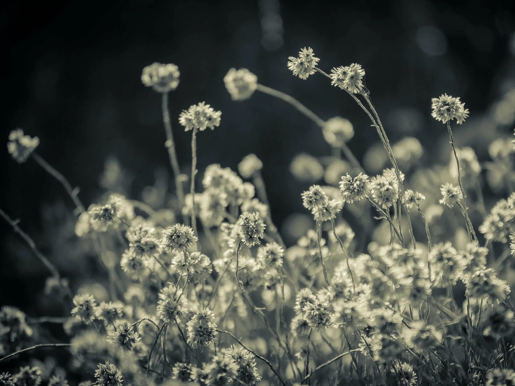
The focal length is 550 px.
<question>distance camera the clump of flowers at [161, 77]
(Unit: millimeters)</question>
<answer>The clump of flowers at [161, 77] is at a depth of 228 mm.</answer>
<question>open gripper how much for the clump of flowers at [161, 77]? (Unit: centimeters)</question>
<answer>From the image, the width of the clump of flowers at [161, 77] is estimated at 1.6 cm.</answer>
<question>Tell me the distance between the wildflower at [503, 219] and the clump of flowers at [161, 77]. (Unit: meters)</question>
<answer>A string stretched from the wildflower at [503, 219] to the clump of flowers at [161, 77] would measure 0.149 m.</answer>
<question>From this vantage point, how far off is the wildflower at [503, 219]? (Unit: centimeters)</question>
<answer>Measured from the camera, the wildflower at [503, 219] is 20.9 cm away.</answer>
